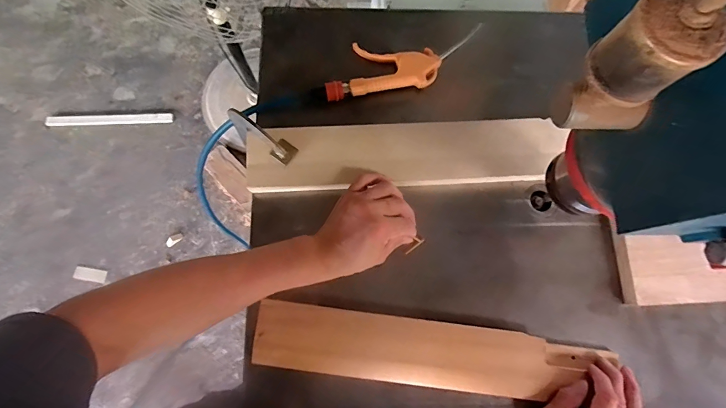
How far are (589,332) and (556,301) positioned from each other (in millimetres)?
55

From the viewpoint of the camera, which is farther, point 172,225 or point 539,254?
point 172,225

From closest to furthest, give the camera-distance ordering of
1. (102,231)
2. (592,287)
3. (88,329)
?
(88,329)
(592,287)
(102,231)

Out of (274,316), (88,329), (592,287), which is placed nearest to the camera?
(88,329)

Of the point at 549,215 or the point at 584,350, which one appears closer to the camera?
the point at 584,350

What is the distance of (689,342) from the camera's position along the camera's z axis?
0.502 meters

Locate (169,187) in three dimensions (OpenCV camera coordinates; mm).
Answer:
(-732, -64, 1462)

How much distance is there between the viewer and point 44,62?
1.503 metres

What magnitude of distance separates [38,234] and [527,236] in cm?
173.6

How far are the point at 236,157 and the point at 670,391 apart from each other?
4.434 feet

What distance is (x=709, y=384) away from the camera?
499mm

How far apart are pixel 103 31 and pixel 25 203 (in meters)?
0.754

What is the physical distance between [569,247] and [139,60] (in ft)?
5.526

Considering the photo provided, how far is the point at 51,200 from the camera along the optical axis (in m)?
1.465

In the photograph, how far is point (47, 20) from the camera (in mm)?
1594

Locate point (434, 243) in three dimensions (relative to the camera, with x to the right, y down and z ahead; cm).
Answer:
(9.4, 5.2, 50.5)

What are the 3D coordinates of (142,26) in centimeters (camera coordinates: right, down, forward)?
(-90.7, -73.1, 159.1)

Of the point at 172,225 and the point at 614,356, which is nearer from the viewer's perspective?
the point at 614,356

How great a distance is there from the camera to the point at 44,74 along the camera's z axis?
4.937ft

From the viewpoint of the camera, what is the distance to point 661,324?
50.4 cm

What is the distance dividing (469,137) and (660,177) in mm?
303

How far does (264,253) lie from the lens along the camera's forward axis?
1.409 feet

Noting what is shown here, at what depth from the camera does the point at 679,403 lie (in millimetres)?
494
